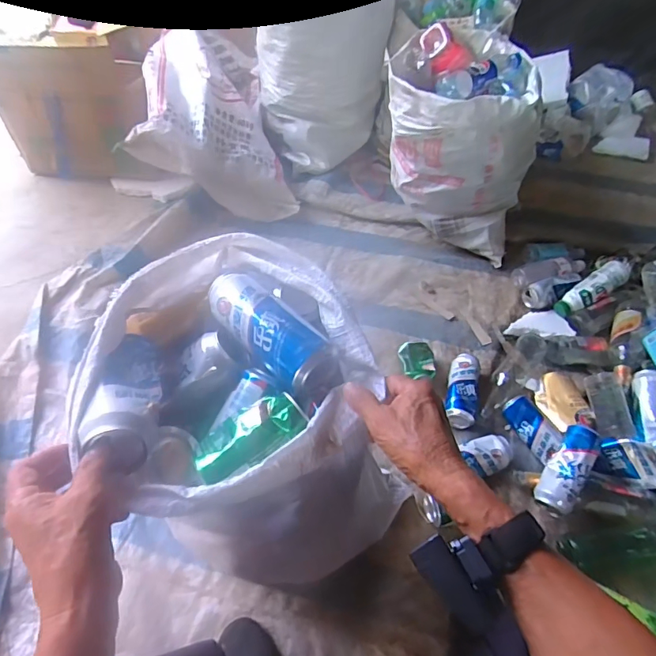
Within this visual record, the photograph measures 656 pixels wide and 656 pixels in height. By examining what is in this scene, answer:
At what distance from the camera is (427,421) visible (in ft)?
1.317

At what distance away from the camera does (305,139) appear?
1.474 m

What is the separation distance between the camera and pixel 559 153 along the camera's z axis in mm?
1776

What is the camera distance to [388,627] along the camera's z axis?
0.768m

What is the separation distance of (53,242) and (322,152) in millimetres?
864

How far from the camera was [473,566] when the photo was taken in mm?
338

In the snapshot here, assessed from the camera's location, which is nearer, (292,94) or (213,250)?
(213,250)

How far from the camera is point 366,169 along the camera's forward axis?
1.589m

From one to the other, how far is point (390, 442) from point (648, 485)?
30.06 inches

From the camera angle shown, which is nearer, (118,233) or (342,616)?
(342,616)

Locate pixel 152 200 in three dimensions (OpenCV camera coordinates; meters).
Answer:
(-0.558, -0.407, 1.479)

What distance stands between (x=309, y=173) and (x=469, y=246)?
576 mm

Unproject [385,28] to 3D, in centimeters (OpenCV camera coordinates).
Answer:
(16.4, -85.8, 133.0)

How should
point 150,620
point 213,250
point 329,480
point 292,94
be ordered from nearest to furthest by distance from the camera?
1. point 329,480
2. point 213,250
3. point 150,620
4. point 292,94

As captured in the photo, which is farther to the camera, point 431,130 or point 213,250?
point 431,130

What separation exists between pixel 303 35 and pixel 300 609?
1358 millimetres

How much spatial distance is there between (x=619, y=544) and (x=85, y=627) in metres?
0.925

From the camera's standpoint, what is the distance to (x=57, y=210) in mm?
1478

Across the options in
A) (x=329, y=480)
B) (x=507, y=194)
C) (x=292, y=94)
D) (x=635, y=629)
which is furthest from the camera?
(x=292, y=94)

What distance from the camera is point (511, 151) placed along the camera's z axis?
45.66 inches

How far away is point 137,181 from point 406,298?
99.5cm

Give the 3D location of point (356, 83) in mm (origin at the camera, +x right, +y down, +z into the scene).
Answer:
(87, -741, 1405)

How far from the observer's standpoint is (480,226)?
1292mm
